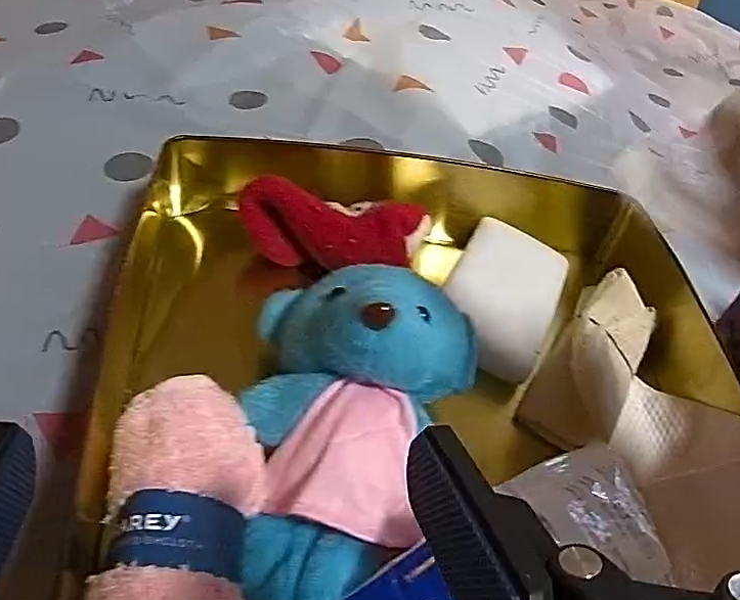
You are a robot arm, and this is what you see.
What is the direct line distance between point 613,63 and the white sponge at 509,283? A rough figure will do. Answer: 21 inches
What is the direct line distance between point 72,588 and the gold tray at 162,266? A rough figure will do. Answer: 7 inches
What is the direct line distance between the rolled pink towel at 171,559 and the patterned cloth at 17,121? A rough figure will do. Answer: 13 inches
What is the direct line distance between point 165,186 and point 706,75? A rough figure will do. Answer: 31 inches
